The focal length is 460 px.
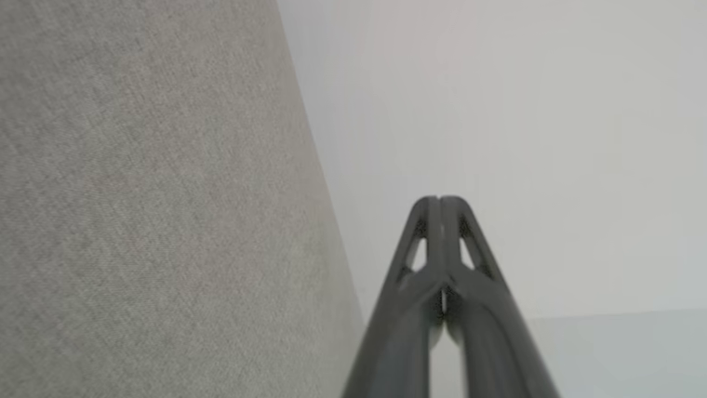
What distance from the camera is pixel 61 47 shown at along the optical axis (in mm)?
173

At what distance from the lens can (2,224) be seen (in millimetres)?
157

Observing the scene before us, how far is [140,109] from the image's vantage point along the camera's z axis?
0.678 feet

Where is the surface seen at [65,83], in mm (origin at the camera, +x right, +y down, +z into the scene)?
(-101, -41, 175)

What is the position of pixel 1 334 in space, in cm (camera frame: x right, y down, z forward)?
(-10.4, 4.0, 15.8)

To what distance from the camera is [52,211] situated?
0.172 m

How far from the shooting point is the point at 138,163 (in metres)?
0.205

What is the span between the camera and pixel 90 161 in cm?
18.4

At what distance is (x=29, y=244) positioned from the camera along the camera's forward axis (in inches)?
6.48

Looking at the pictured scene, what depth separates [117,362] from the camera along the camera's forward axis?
0.193 m

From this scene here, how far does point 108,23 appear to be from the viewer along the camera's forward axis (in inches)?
7.53
